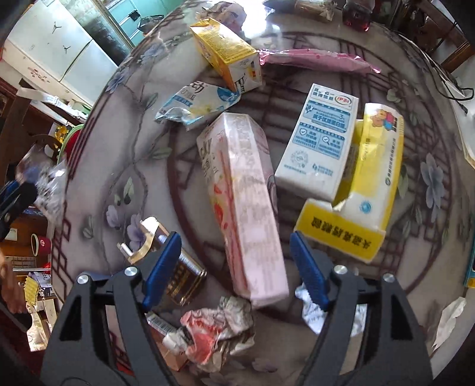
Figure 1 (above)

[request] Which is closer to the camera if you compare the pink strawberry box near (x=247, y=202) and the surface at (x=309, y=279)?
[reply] surface at (x=309, y=279)
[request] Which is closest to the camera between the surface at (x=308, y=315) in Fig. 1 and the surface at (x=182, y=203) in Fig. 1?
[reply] surface at (x=308, y=315) in Fig. 1
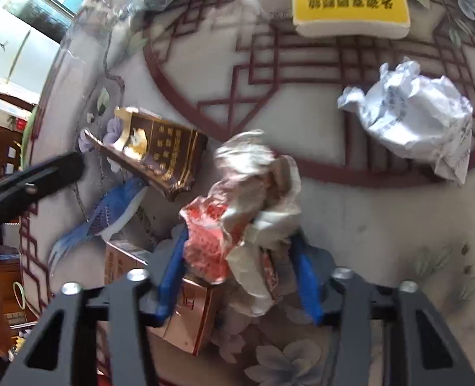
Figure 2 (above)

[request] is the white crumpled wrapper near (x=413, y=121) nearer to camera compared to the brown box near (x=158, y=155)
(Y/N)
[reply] Y
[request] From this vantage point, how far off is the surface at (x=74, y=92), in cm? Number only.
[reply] 22.2
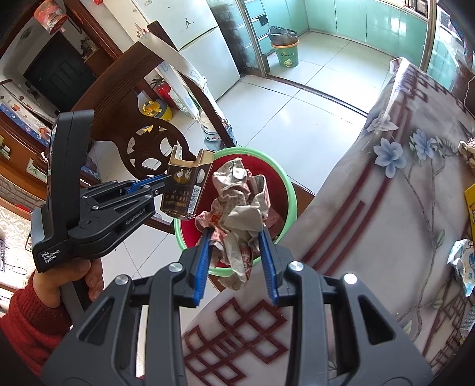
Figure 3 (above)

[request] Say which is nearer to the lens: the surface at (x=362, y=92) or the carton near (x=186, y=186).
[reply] carton near (x=186, y=186)
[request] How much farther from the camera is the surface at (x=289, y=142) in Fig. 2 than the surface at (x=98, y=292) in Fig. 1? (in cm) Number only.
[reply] 8.7
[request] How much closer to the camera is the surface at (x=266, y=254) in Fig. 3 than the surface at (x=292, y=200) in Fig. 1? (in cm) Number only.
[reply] 8.1
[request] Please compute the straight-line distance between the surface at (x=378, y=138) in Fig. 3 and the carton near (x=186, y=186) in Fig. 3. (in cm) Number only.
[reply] 28.4
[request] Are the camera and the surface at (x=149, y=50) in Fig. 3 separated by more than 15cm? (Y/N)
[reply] Y
